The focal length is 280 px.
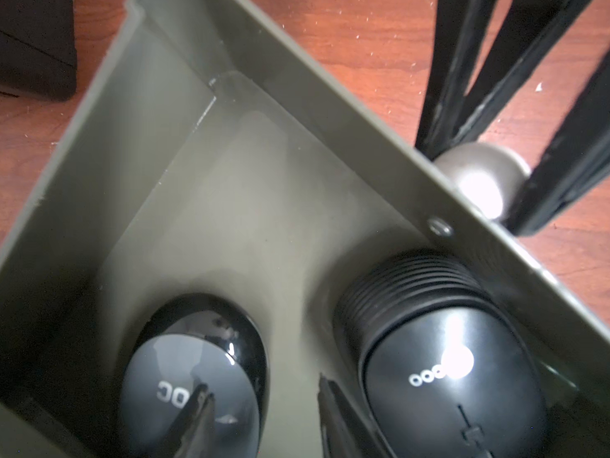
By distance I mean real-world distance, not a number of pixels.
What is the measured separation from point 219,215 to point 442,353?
0.328 ft

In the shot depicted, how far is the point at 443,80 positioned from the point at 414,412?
99 millimetres

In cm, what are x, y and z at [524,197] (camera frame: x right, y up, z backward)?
(5.4, 0.7, -7.8)

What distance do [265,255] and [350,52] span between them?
0.660 feet

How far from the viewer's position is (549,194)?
0.074m

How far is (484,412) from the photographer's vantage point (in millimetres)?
102

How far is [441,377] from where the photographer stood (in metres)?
0.101

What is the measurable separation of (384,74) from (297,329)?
216mm

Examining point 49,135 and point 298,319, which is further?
point 49,135

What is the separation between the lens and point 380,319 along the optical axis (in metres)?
0.106

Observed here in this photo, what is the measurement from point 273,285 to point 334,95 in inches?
3.15

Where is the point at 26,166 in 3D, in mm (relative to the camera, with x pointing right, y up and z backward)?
(-306, 65, -269)

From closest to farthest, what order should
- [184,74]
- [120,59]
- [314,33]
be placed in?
[120,59] < [184,74] < [314,33]

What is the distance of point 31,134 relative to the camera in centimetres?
26.3

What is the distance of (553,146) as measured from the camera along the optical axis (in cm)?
7.0

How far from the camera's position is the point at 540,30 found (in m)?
0.090

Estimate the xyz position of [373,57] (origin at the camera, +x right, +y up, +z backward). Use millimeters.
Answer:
(55, 135, -247)

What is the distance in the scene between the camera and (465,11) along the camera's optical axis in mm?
74

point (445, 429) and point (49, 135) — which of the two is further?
point (49, 135)

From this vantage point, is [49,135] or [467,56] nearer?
[467,56]

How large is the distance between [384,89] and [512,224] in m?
0.202

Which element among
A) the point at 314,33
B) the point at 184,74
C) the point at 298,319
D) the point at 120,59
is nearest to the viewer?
the point at 120,59

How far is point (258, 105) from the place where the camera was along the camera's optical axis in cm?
12.1
